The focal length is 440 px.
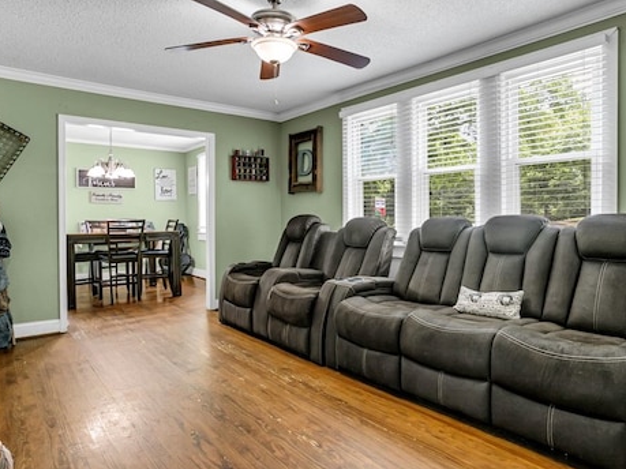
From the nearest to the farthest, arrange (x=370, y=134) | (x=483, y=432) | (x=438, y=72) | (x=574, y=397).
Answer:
(x=574, y=397) → (x=483, y=432) → (x=438, y=72) → (x=370, y=134)

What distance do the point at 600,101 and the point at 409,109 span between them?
5.75 ft

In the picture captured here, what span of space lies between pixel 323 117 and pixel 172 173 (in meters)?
4.51

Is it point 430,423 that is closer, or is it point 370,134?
point 430,423

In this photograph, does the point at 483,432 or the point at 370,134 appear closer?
the point at 483,432

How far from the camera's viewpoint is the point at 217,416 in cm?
258

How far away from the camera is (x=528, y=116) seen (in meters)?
3.23

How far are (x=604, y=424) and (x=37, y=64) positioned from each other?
16.3 ft

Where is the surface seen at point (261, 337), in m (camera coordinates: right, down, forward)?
(-0.48, 0.97, 4.24)

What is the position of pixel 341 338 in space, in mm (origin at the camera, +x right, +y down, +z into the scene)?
(215, 752, 3204)

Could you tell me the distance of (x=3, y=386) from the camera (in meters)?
3.14

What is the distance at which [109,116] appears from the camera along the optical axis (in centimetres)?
482

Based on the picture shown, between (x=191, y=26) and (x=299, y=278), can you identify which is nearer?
(x=191, y=26)

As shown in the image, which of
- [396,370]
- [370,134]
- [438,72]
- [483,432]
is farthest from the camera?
[370,134]

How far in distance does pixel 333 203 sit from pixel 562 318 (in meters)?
3.12

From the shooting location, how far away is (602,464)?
1821 millimetres

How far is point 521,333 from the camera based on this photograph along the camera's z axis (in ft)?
7.05

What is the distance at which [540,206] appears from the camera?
10.5 feet

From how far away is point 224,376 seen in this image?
3.21 meters

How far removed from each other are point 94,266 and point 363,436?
6.09m

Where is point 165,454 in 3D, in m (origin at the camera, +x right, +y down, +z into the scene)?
(-0.69, 1.04, 2.19)

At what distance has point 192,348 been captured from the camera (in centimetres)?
392

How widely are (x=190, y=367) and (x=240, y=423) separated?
1084 millimetres
